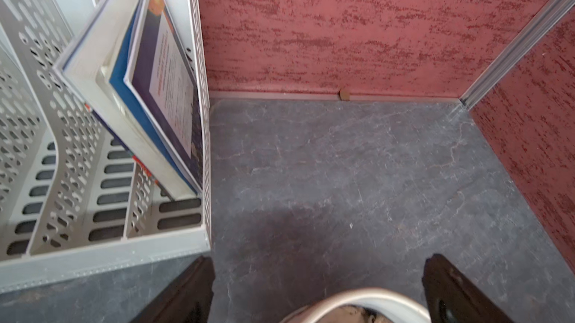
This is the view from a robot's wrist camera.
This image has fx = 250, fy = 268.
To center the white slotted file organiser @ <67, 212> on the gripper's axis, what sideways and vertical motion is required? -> 32.2 cm left; 14.9 cm down
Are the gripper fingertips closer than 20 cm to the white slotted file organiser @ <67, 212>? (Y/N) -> N
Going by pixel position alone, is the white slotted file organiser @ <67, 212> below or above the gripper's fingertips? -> above
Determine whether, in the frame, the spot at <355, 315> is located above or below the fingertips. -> below
